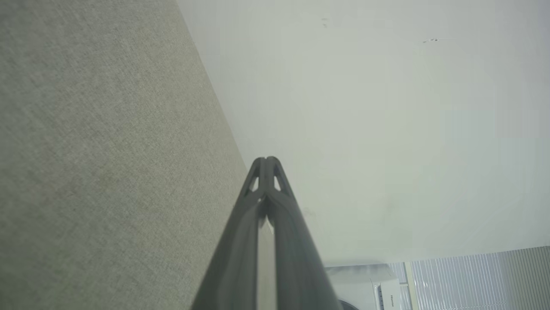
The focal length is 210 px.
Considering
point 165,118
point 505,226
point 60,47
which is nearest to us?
point 60,47

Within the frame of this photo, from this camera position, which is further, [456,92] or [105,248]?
[456,92]

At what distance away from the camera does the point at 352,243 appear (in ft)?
3.31

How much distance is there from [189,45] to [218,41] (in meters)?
0.26

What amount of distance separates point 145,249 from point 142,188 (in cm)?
5.1

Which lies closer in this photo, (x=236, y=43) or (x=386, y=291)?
(x=236, y=43)

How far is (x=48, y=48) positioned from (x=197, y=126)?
0.570 ft

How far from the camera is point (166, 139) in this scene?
22.1 centimetres

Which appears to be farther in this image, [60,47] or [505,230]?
[505,230]

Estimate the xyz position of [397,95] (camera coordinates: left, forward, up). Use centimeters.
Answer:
(-34.2, 58.9, 14.7)

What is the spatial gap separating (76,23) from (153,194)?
0.14 meters

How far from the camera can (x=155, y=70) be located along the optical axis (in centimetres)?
22.2

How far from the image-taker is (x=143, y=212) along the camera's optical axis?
179 millimetres

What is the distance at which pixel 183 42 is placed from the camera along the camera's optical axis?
0.29 m

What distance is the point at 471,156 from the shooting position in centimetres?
69.3

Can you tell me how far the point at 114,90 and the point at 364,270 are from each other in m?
1.33

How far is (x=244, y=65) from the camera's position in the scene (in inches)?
22.37

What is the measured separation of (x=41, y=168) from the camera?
0.11 meters

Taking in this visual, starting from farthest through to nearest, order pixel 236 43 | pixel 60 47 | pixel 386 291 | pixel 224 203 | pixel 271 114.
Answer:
pixel 386 291 > pixel 271 114 > pixel 236 43 > pixel 224 203 > pixel 60 47

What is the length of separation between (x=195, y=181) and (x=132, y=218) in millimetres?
98

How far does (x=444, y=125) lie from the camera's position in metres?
0.63

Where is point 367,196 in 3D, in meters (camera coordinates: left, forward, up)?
(-0.356, 0.820, -0.190)

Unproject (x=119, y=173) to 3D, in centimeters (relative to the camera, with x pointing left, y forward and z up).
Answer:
(12.2, 16.2, -2.0)
